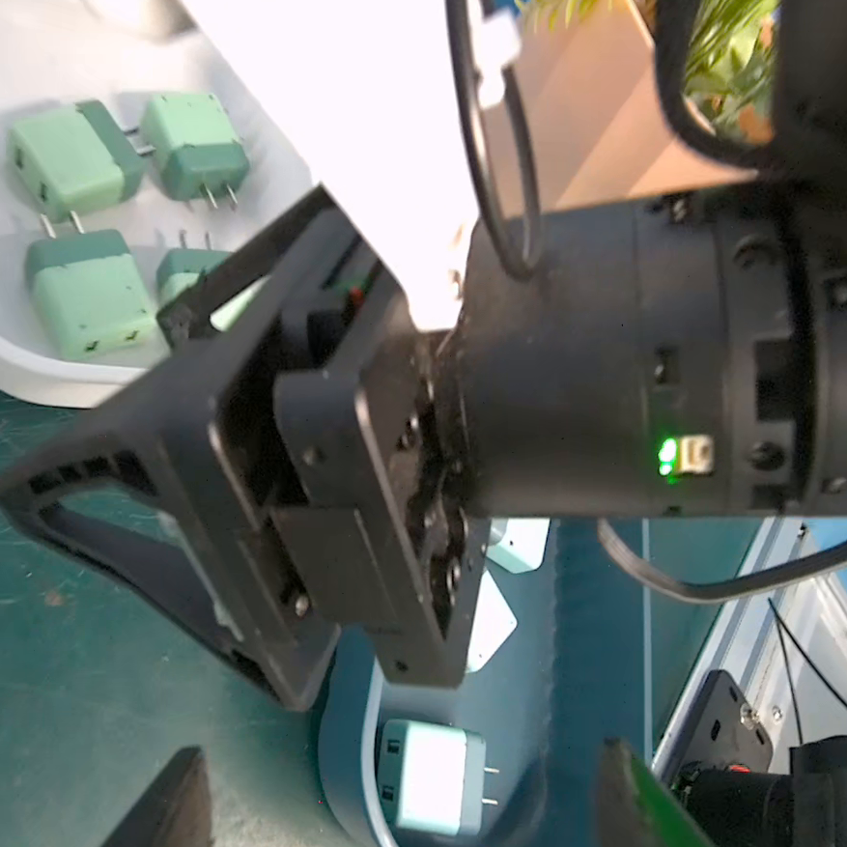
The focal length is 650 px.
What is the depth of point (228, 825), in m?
0.261
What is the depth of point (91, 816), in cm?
23.8
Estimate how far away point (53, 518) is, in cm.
11.6
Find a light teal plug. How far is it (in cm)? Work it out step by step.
Location: (90, 296)
Edge pixels: (62, 236), (115, 349)
Size in the image = √((115 - 62)² + (349 - 236)²) = 125 px
Actual size ≈ 5.1 cm
Distance from the camera = focal length × actual size / size in the image = 650 × 5.1 / 125 = 26.5 cm
